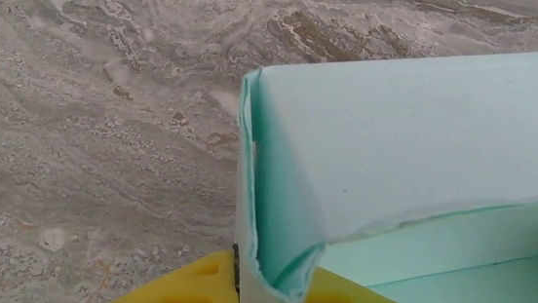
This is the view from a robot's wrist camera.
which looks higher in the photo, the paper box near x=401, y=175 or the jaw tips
In the photo, the paper box near x=401, y=175 appears higher than the jaw tips.
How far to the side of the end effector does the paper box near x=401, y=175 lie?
0.8 in to the right or so.
